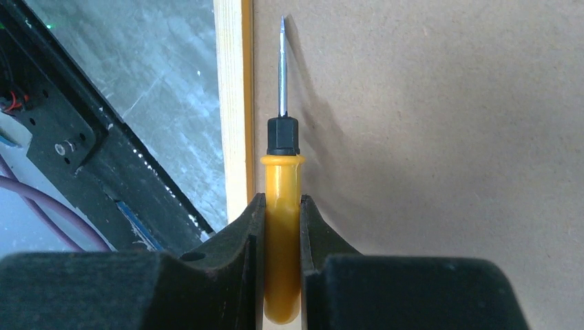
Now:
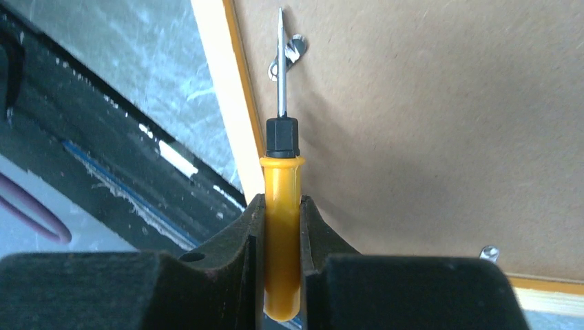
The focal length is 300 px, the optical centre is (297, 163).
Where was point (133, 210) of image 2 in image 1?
hidden
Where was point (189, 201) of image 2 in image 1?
hidden
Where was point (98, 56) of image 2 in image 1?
[170, 160]
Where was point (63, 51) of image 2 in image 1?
[141, 145]
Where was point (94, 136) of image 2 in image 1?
[146, 207]
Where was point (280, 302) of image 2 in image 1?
moved
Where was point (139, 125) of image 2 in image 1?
[188, 214]
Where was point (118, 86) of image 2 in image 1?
[180, 185]
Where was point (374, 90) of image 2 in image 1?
hidden
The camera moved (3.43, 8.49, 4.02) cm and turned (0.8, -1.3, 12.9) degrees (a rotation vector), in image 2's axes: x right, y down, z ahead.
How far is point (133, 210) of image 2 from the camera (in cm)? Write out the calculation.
In image 1: hidden, so can't triangulate
Estimated depth ≈ 22.8 cm
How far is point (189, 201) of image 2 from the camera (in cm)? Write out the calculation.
In image 1: hidden, so can't triangulate
Estimated depth ≈ 21.2 cm
